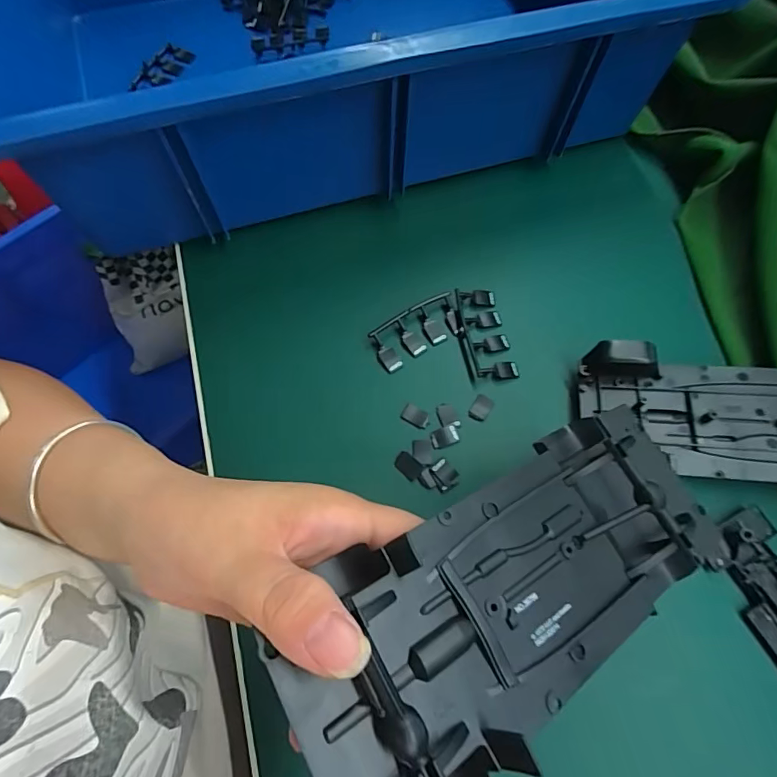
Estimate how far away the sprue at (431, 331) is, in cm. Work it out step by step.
Edges: (367, 338), (507, 338)
Real span ≈ 9.0 cm
Apparent span = 507 - 367 = 140 px
Focal length ≈ 470 px
Distance from the camera = focal length * real span / apparent span = 470 * 9.0 / 140 = 30.2 cm
